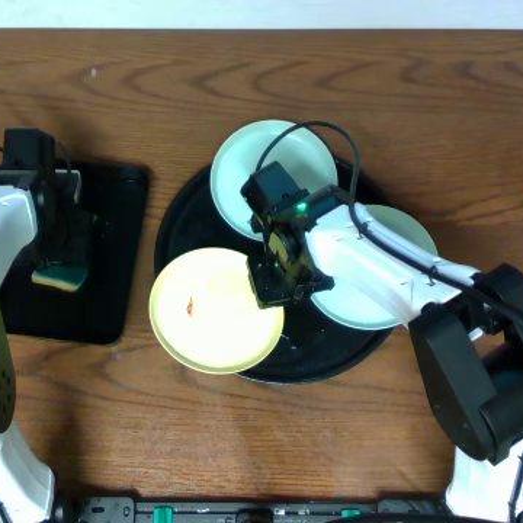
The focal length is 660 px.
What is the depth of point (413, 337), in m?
0.495
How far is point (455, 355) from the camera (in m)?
0.476
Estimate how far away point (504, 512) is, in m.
0.630
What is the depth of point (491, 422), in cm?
48.4
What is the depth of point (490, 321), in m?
0.527
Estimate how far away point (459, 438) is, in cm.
51.8
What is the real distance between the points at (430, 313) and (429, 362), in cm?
3.7
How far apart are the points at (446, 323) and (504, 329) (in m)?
0.088
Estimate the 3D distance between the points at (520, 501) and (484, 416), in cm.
22.4
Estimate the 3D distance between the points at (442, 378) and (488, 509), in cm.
21.0
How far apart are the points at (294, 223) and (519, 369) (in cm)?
24.8
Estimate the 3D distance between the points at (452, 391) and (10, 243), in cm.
39.8
